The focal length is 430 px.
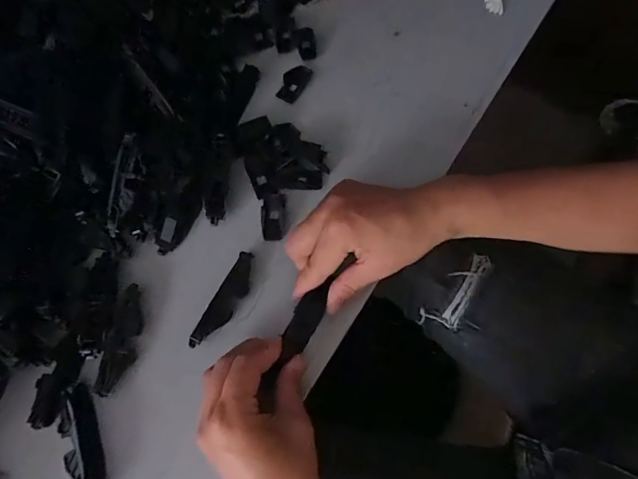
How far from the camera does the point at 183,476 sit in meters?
0.32

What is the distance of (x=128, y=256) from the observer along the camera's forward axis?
354mm

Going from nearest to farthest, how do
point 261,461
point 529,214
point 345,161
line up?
point 261,461
point 529,214
point 345,161

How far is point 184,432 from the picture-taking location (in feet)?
1.07

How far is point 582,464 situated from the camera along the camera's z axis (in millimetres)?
339

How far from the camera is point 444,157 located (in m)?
0.38

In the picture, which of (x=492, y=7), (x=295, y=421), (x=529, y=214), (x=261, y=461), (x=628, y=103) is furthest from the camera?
(x=628, y=103)

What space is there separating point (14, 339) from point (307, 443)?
22.0 centimetres

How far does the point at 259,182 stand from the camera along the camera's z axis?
0.38 m

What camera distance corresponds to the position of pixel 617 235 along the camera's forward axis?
1.058 feet

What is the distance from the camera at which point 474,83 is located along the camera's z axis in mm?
405

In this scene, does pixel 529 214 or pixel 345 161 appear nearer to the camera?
pixel 529 214

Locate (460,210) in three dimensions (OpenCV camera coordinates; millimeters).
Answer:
(99, -20, 295)

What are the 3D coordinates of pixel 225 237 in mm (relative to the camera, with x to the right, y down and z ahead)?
(-77, -2, 360)

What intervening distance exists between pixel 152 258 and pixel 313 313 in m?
0.14

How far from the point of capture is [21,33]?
1.120ft

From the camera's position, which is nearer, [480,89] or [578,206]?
[578,206]

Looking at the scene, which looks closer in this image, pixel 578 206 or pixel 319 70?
pixel 578 206

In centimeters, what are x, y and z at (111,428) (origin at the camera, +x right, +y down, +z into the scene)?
(-14.9, 13.6, 31.8)

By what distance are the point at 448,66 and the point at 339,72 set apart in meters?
0.11

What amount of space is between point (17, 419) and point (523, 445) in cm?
41.9

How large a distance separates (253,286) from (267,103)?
17.1cm

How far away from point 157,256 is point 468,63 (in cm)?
34.0
